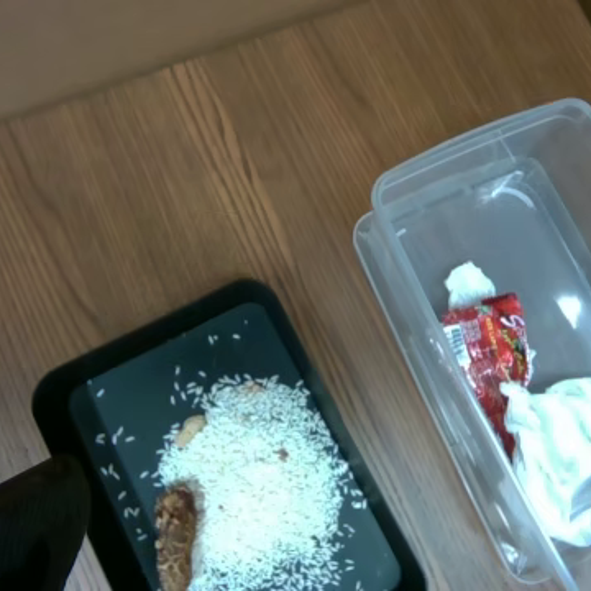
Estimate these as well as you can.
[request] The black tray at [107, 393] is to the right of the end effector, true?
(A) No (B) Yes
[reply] (A) No
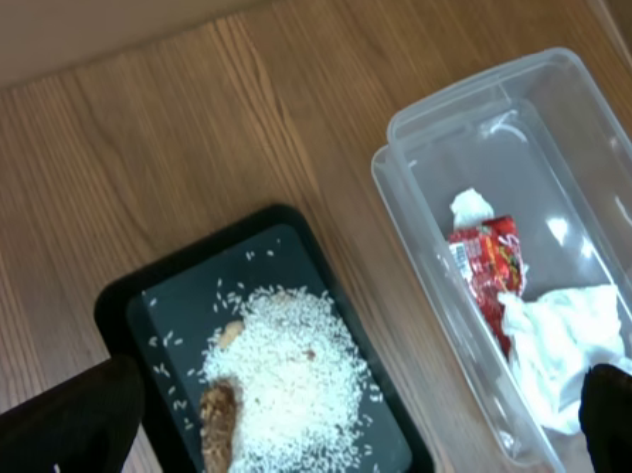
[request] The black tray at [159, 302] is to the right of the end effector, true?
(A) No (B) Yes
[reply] (A) No
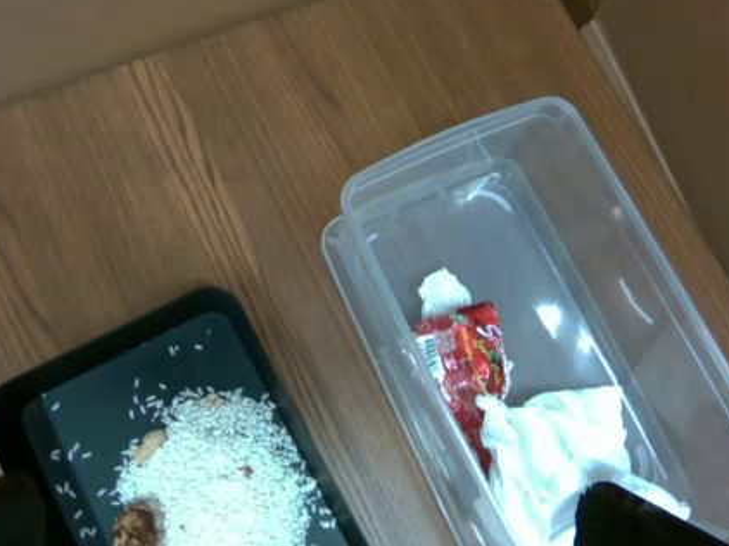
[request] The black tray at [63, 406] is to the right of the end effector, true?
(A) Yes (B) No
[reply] (B) No
